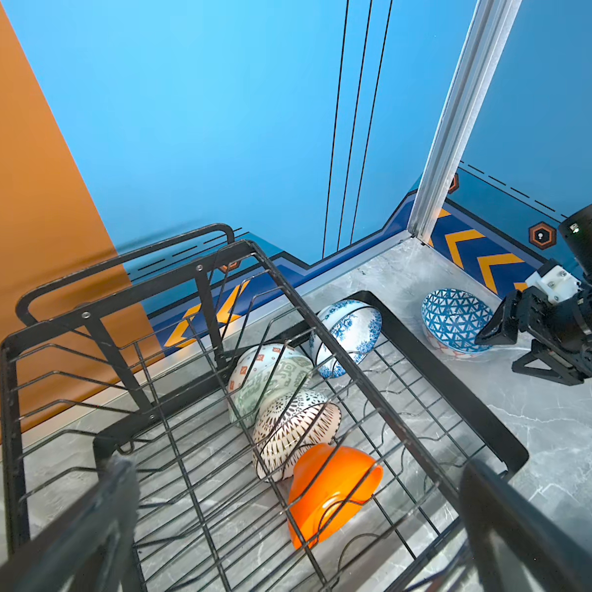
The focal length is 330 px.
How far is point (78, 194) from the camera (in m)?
0.33
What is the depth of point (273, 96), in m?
0.39
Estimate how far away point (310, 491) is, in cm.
33.9
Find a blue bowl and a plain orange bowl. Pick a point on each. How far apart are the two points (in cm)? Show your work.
Blue bowl: at (456, 315), depth ~ 52.9 cm
Plain orange bowl: at (321, 506), depth ~ 33.6 cm
Gap across the image ~ 28.3 cm
Depth gap = 52.9 - 33.6 = 19.3 cm
Total distance = sqrt(gap across the image**2 + depth gap**2) = sqrt(28.3**2 + 19.3**2) = 34.3 cm
